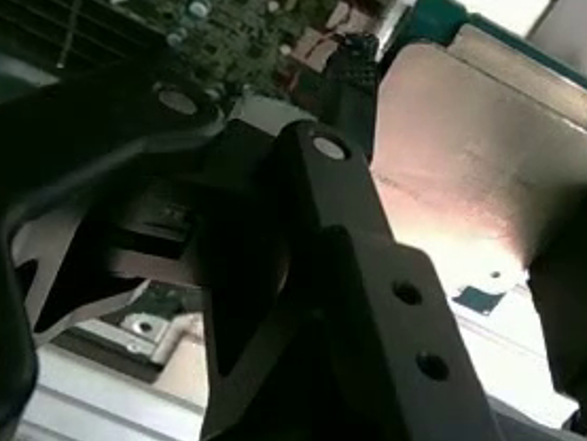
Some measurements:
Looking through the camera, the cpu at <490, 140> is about 142 millimetres away.
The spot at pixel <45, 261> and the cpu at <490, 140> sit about 80 millimetres from each other.
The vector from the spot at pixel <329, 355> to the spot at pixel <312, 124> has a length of 41 millimetres.
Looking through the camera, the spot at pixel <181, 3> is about 400 millimetres away.
